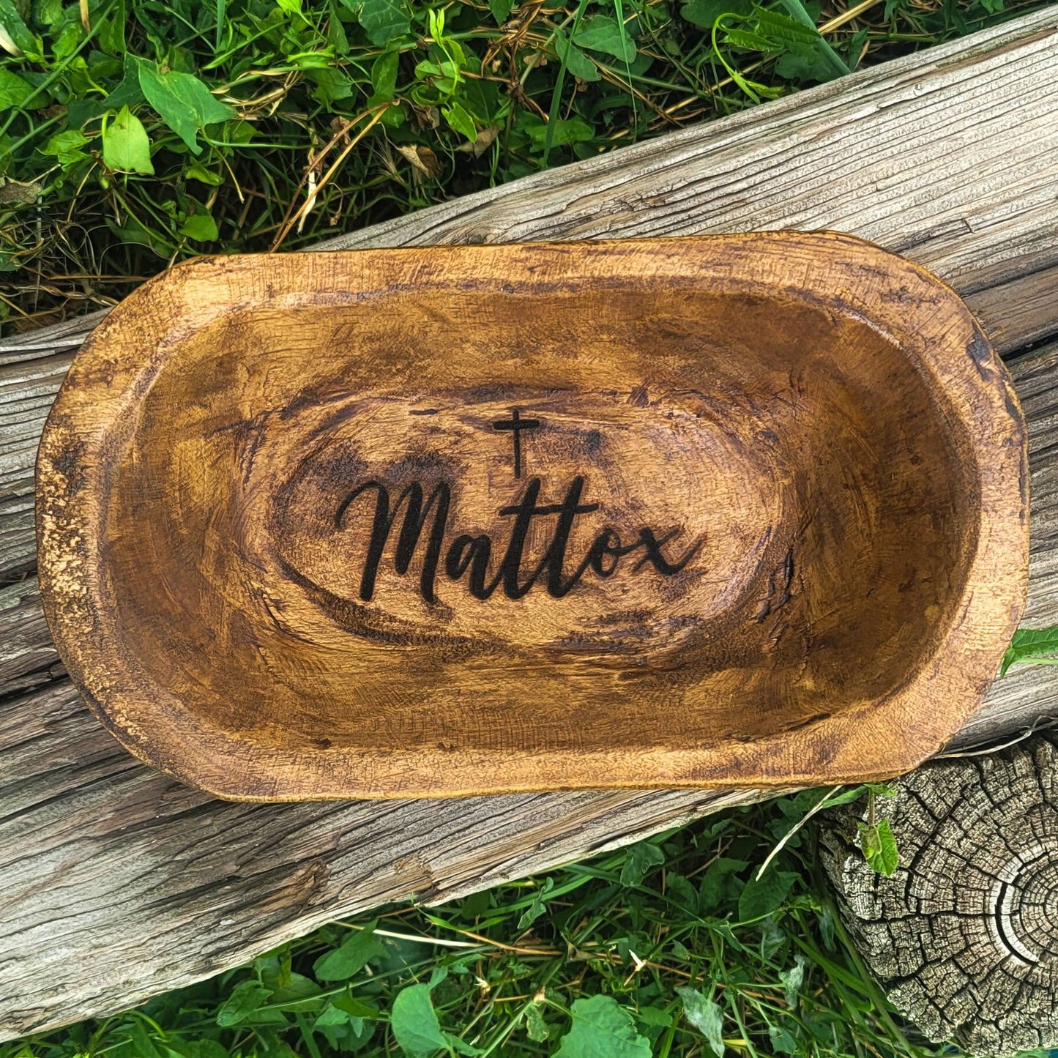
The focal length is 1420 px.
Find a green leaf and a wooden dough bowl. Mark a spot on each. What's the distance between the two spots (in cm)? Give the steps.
Green leaf: pixel (181, 102), depth ≈ 38.2 cm
Wooden dough bowl: pixel (534, 514), depth ≈ 41.8 cm
Difference across the image ≈ 14.5 cm
Depth difference = 41.8 - 38.2 = 3.6 cm
Distance = √(difference across the image² + depth difference²) = √(14.5² + 3.6²) = 14.9 cm
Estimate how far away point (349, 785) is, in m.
0.363
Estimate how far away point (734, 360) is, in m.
0.398
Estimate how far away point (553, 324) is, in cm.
39.1
